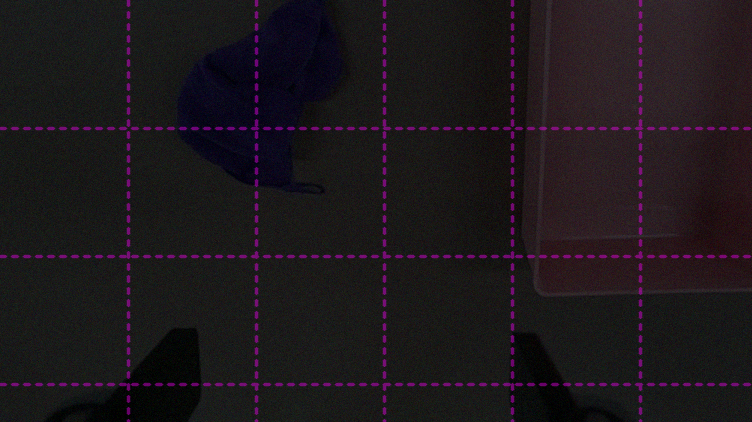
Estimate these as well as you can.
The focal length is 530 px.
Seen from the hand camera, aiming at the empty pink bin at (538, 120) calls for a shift up.
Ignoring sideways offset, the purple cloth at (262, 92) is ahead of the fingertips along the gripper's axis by 36 centimeters.
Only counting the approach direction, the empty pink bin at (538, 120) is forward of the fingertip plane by 33 centimeters.
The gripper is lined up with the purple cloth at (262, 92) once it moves 11 centimeters to the left and 7 centimeters up.
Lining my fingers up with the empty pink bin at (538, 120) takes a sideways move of 14 centimeters to the right.
